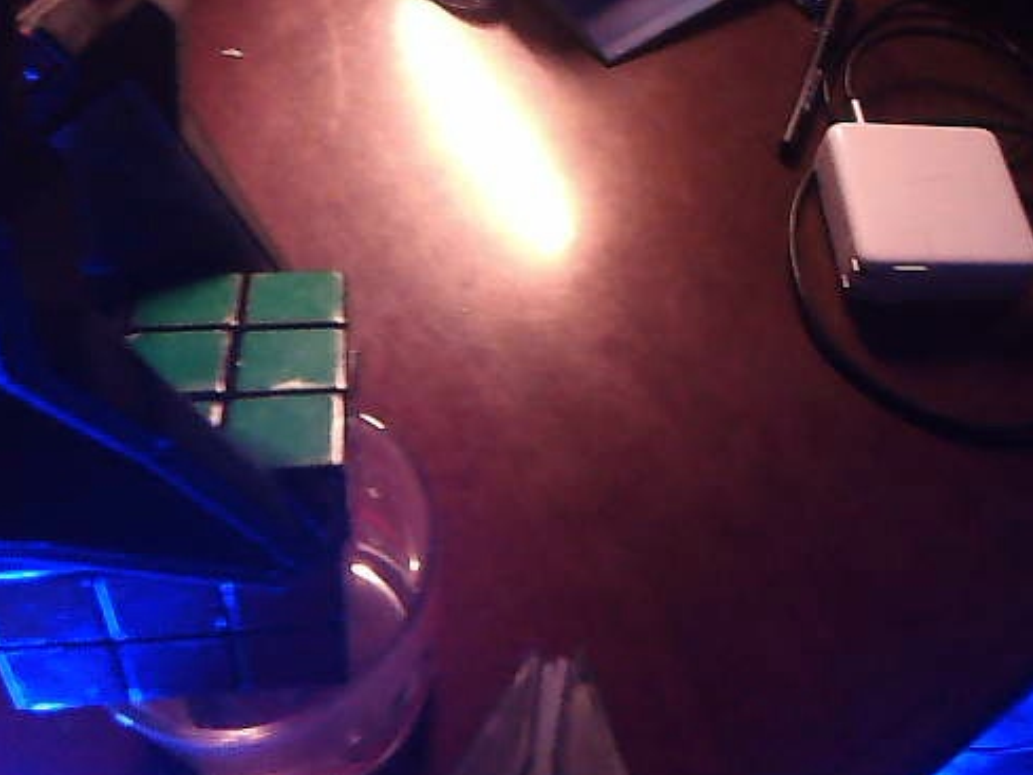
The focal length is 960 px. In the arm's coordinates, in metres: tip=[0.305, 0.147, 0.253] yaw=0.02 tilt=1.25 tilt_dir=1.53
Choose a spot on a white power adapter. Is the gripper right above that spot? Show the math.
White power adapter: pixel (924, 205)
Going straight down, the gripper lands: below the picture
Offset right in the picture ~ 0.150 m
Offset up in the picture ~ 0.256 m
Picture right, in the arm's axes = (cos(yaw), sin(yaw)) = (cos(0.02), sin(0.02)) = (1.000, 0.020)
Picture up, in the arm's axes = (-sin(yaw), cos(yaw)) = (-0.020, 1.000)
Move = offset right * picture right + offset up * picture up = 0.150 * (1.000, 0.020) + 0.256 * (-0.020, 1.000) = (0.145, 0.259) m
Target = tip + move = (0.305, 0.147) + (0.145, 0.259) = (0.450, 0.406) m
Length of the move = sqrt(0.145**2 + 0.259**2) = 0.297 m
Lined up (within 0.02 m)? 0.297 >= 0.02, so no
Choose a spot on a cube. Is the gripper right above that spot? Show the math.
Cube: pixel (241, 364)
Going straight down, the gripper lands: below the picture
Offset right in the picture ~ -0.059 m
Offset up in the picture ~ 0.072 m
Picture right, in the arm's axes = (cos(yaw), sin(yaw)) = (cos(0.02), sin(0.02)) = (1.000, 0.020)
Picture up, in the arm's axes = (-sin(yaw), cos(yaw)) = (-0.020, 1.000)
Move = offset right * picture right + offset up * picture up = -0.059 * (1.000, 0.020) + 0.072 * (-0.020, 1.000) = (-0.060, 0.071) m
Target = tip + move = (0.305, 0.147) + (-0.060, 0.071) = (0.245, 0.218) m
Length of the move = sqrt((-0.060)**2 + 0.071**2) = 0.093 m
Lined up (within 0.02 m)? 0.093 >= 0.02, so no
